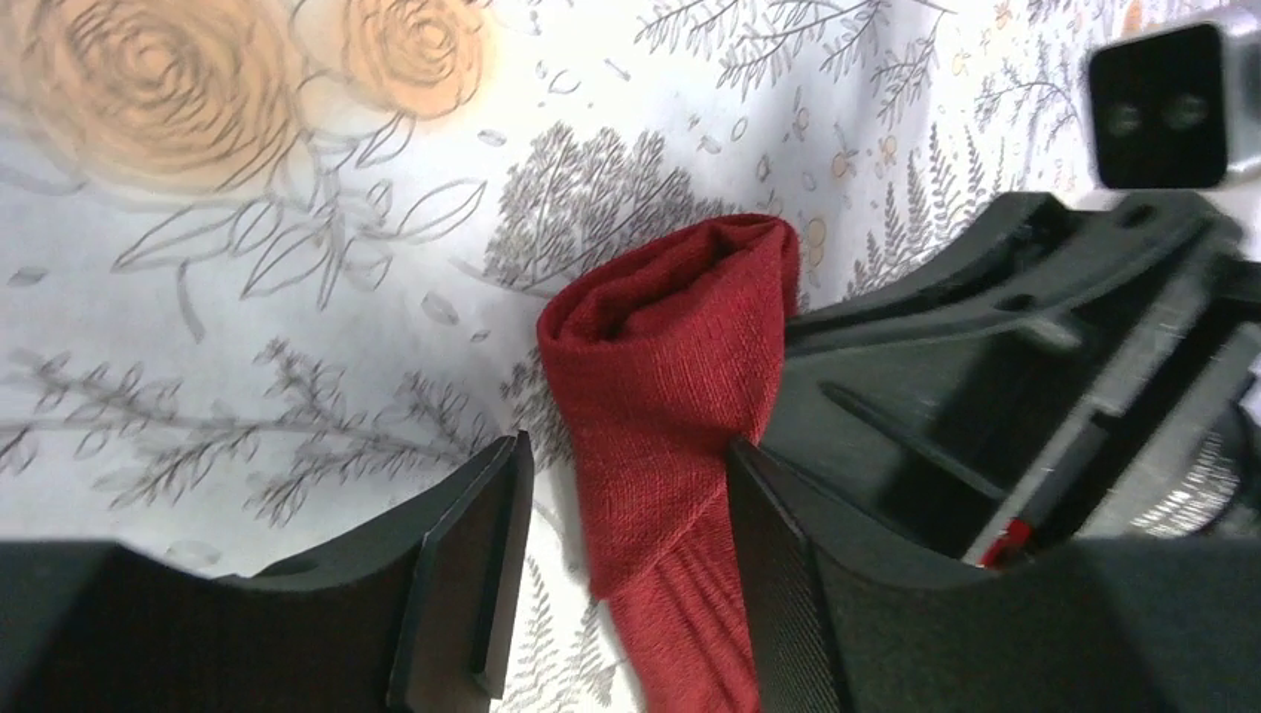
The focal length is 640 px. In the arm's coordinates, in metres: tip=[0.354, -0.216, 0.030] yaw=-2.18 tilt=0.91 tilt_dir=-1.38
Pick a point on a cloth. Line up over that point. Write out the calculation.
Cloth: pixel (663, 327)
Spot straight below the gripper: (624, 443)
Error right in the image ≈ 0.003 m
Error up in the image ≈ 0.029 m
Image right, in the arm's axes = (cos(yaw), sin(yaw)) = (cos(-2.18), sin(-2.18)) = (-0.572, -0.820)
Image up, in the arm's axes = (-sin(yaw), cos(yaw)) = (0.820, -0.572)
Move = error right × image right + error up × image up = 0.003 × (-0.572, -0.820) + 0.029 × (0.820, -0.572) = (0.022, -0.019) m
New position = tip + move = (0.354, -0.216) + (0.022, -0.019) = (0.376, -0.235) m
Distance to move = √(0.022² + (-0.019)²) = 0.029 m
Already lined up (within 0.02 m)? 0.029 ≥ 0.02, so no
